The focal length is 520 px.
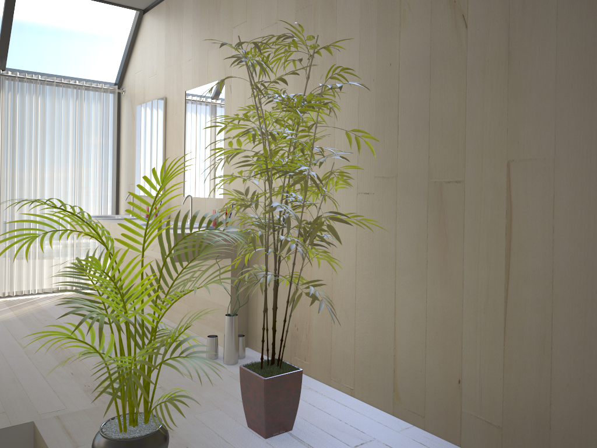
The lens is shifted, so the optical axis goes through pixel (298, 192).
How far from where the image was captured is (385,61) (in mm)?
2477

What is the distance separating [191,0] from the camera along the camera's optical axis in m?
4.15

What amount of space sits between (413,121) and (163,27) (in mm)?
3063

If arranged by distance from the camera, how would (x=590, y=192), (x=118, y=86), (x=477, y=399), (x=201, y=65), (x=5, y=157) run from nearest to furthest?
(x=590, y=192), (x=477, y=399), (x=201, y=65), (x=5, y=157), (x=118, y=86)

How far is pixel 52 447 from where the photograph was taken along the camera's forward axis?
2057mm

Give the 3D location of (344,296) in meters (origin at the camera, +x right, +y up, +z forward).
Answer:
(0.24, -0.54, 2.68)

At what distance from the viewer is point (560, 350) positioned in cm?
180

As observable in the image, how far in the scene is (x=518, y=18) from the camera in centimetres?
194

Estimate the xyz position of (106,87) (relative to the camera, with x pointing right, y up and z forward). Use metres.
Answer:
(-1.96, 1.07, 5.26)

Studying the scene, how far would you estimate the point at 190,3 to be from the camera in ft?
13.7

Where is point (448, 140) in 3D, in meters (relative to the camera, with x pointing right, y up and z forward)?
(0.64, 0.22, 2.18)

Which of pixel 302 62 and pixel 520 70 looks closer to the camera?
pixel 520 70

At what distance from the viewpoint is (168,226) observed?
6.35 feet

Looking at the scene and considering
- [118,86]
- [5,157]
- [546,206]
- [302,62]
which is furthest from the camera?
[118,86]

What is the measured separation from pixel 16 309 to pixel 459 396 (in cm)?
380

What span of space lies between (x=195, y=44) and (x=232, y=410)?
279cm

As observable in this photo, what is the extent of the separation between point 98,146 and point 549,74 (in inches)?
178

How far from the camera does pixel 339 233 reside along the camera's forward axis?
2.72m

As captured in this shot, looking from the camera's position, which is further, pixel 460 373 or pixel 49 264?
pixel 49 264

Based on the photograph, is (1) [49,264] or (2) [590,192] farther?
(1) [49,264]

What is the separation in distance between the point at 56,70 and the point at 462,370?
1471cm

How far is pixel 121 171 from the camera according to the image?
5420 mm

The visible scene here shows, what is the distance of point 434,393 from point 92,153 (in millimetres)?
4216
